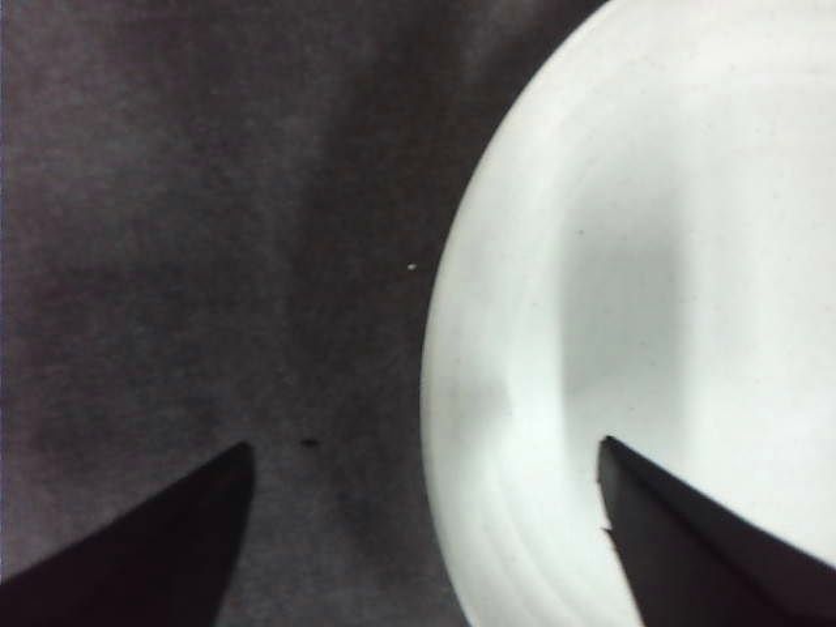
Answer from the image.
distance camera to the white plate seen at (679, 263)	14.8 cm
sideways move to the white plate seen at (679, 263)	right by 6.1 cm
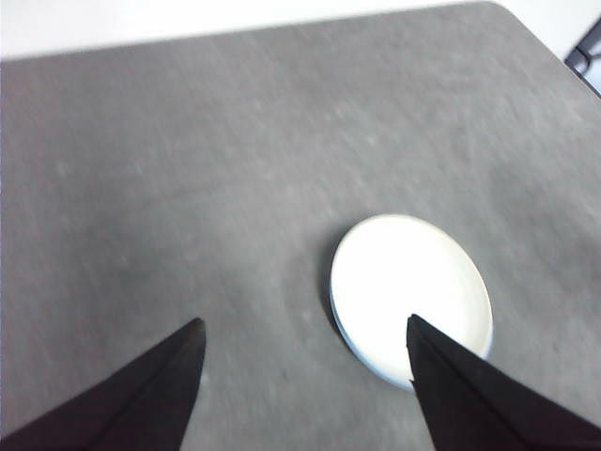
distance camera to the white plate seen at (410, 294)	53.0 cm
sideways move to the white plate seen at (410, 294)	right by 12.7 cm
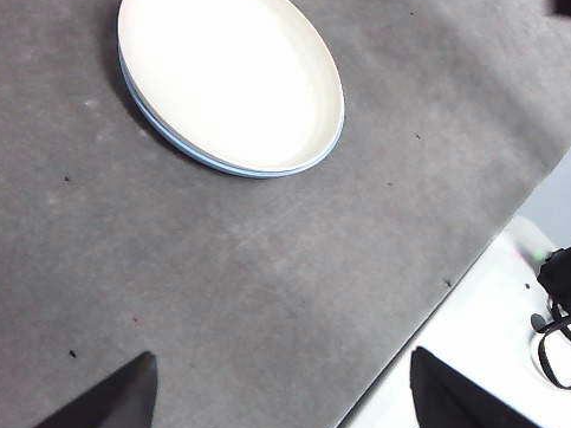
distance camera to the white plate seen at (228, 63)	49.1 cm
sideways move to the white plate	left by 5.3 cm
